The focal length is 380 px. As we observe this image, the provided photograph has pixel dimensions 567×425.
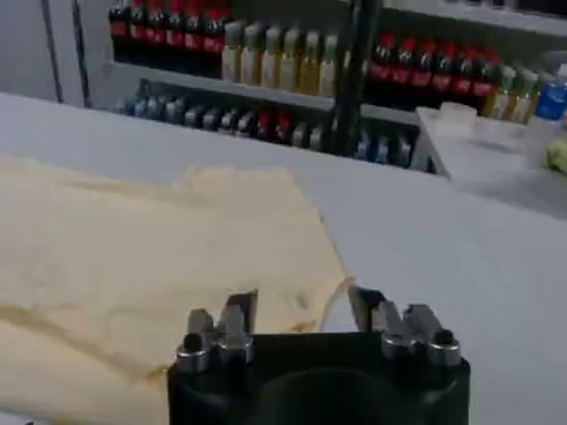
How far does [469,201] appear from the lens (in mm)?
618

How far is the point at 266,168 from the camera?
62.8 cm

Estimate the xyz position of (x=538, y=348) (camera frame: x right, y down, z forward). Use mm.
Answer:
(240, 127, 345)

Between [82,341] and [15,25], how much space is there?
2.478m

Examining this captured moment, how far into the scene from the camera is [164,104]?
1.543 meters

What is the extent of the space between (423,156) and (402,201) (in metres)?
0.719

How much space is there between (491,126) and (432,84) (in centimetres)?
31.8

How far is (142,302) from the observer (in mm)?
336

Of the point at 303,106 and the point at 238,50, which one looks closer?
the point at 238,50

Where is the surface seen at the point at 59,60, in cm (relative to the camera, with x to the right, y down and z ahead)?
(-123.1, -83.4, 214.6)

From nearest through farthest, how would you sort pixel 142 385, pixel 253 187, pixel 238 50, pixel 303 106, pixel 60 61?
pixel 142 385
pixel 253 187
pixel 238 50
pixel 303 106
pixel 60 61

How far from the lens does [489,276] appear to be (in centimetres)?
43.8

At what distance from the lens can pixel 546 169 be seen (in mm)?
826

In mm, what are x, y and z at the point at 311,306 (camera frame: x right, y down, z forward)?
(26, 88, 356)

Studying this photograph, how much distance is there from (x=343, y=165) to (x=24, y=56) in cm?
229.0

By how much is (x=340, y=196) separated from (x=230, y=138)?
10.49 inches

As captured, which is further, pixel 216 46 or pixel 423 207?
pixel 216 46

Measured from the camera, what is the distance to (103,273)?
14.32 inches

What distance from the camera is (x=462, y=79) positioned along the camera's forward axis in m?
1.311

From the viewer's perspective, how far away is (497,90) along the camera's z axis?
1.305 meters

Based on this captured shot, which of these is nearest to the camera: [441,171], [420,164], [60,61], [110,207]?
[110,207]

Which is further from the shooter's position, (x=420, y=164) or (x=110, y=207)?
(x=420, y=164)

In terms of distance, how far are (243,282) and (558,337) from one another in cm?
31.5
